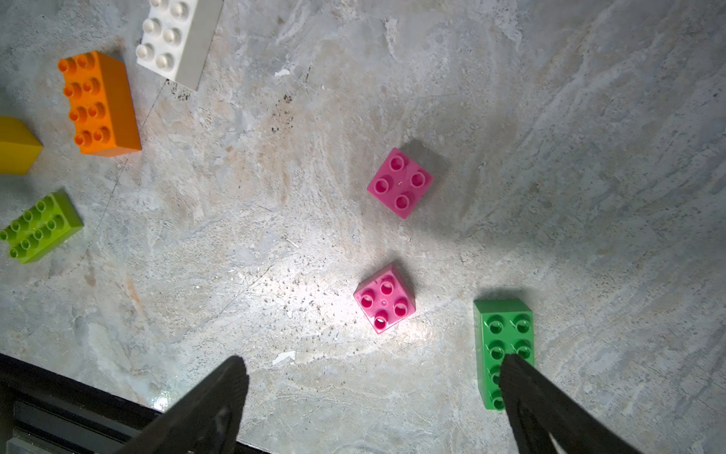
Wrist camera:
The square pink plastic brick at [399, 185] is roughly three centimetres across.
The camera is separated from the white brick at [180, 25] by seventeen centimetres.
